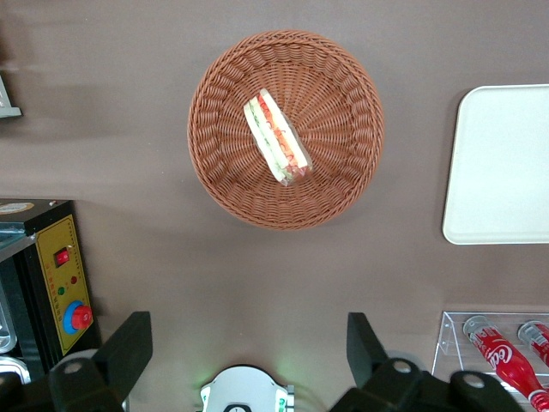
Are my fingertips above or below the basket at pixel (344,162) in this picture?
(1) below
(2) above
(1)

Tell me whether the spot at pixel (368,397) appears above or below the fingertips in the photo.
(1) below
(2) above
(1)

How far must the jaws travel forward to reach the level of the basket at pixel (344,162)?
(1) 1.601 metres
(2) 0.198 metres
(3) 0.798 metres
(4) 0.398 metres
(4)

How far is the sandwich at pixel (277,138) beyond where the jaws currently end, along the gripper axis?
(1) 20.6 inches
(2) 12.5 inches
(2)

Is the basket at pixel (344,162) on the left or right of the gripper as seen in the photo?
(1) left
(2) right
(2)

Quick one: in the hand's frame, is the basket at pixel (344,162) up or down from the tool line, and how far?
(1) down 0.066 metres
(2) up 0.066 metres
(2)

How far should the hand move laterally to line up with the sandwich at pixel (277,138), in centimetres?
Right 1.5 centimetres

